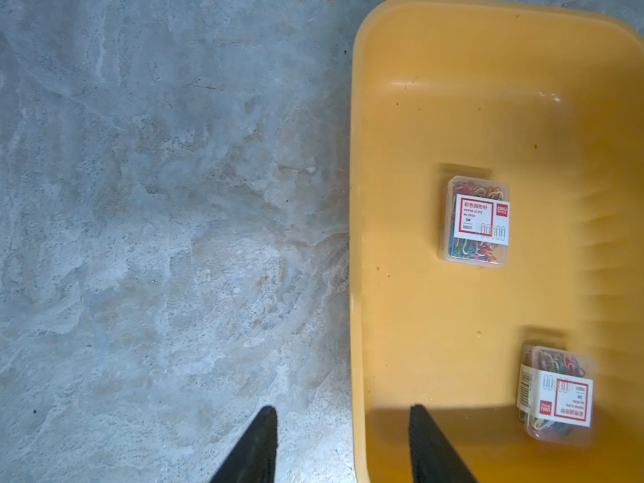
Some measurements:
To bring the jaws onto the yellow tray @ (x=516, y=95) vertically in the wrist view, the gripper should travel 3.8 inches up.
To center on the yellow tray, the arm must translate right.
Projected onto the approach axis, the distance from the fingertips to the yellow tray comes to 10.1 inches.
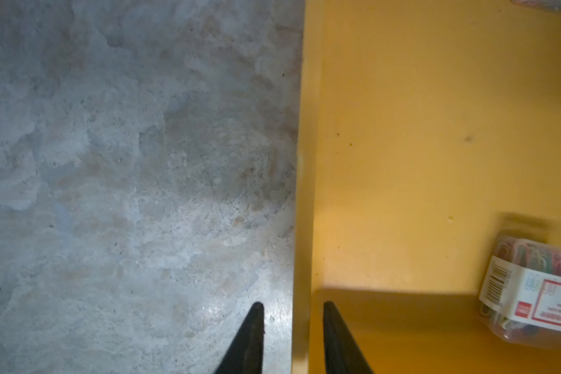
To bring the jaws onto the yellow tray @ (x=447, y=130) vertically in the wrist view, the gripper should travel 2.2 inches up.
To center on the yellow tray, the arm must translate right.
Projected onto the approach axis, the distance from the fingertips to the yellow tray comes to 3.8 inches.
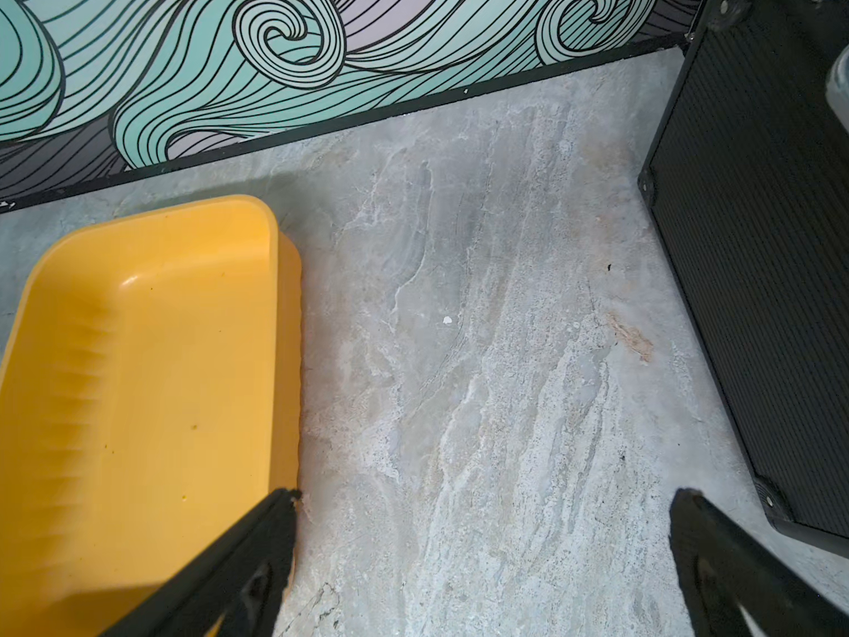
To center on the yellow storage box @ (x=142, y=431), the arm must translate left.
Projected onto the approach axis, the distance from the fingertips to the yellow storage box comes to 8.1 inches.
